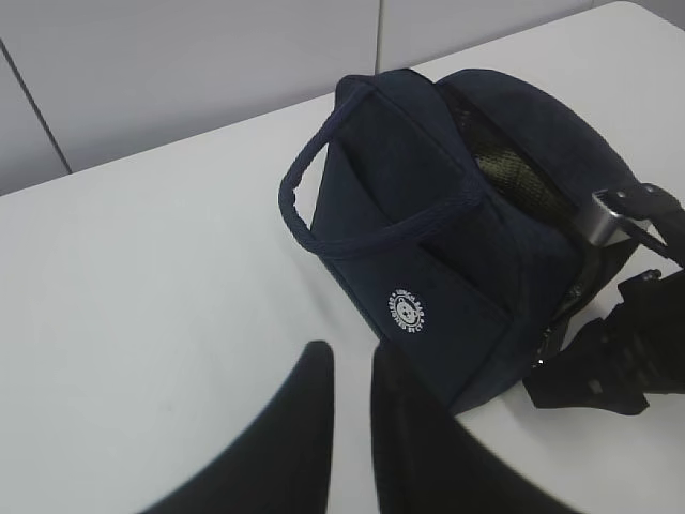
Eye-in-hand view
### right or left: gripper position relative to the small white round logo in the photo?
left

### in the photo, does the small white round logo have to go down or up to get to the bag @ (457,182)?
up

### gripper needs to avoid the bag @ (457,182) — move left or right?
left

